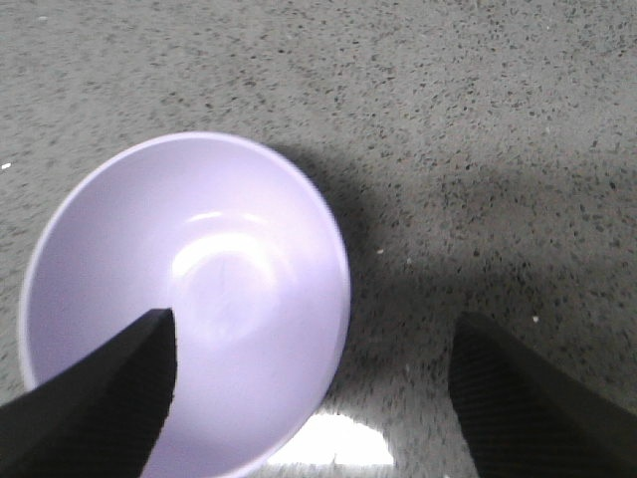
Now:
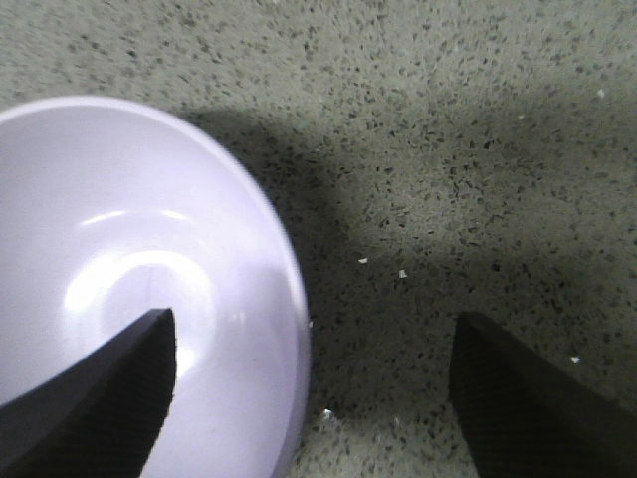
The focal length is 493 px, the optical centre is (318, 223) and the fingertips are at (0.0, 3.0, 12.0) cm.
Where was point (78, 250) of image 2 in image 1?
[176, 240]
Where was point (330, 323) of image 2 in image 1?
[357, 297]
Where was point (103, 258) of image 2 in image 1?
[193, 246]
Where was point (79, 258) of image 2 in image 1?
[176, 246]
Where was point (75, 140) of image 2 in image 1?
[182, 163]
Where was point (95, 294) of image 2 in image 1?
[185, 271]
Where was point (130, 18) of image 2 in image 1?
[208, 80]
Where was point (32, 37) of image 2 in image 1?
[133, 94]
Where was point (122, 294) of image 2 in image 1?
[205, 271]
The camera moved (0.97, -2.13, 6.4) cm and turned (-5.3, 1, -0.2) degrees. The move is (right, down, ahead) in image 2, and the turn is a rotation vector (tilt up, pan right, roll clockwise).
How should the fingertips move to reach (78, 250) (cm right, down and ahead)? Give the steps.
Same point in image 1: (176, 240)
Lens distortion: small
Without the rotation = (176, 240) rotated by (5.3, -1, 0.2) degrees = (166, 194)
Parallax in x = 166 - 78 = 88 px
Pixels from centre = 166 - 318 = -152 px
Depth = (focal length * move right - pixels from centre * move ahead) / parallax = (493 * 0.97 - (-152) * 6.4) / 88 = (478.21 - (-972.8)) / 88 = 1451.01 / 88 = 16.5 cm
Right of the camera = (x - centre x) * depth / focal length = (78 - 318) * 16.5 / 493 = -8.0 cm
Down from the camera = (y - centre y) * depth / focal length = (250 - 223) * 16.5 / 493 = 0.9 cm
Offset = (right, down, depth) - fingertips = (-8.0, 0.9, 16.5) - (0.0, 3.0, 12.0) = (-8.0, -2.1, 4.5) cm
Would closing now pinch that exact spot? no
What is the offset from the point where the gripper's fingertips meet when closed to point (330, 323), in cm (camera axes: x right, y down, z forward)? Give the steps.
Same point in image 1: (357, 297)
Lens distortion: small
Without the rotation = (357, 297) rotated by (5.3, -1, 0.2) degrees = (348, 251)
Parallax in y = 251 - 323 = -72 px
Pixels from centre = 251 - 223 = 28 px
Depth = (focal length * move down - pixels from centre * move ahead) / parallax = (493 * (-2.13) - 28 * 6.4) / (-72) = (-1050.09 - 179.2) / (-72) = -1229.29 / (-72) = 17.1 cm
Right of the camera = (x - centre x) * depth / focal length = (330 - 318) * 17.1 / 493 = 0.4 cm
Down from the camera = (y - centre y) * depth / focal length = (323 - 223) * 17.1 / 493 = 3.5 cm
Offset = (right, down, depth) - fingertips = (0.4, 3.5, 17.1) - (0.0, 3.0, 12.0) = (0.4, 0.5, 5.1) cm
Would closing now pinch that exact spot? no
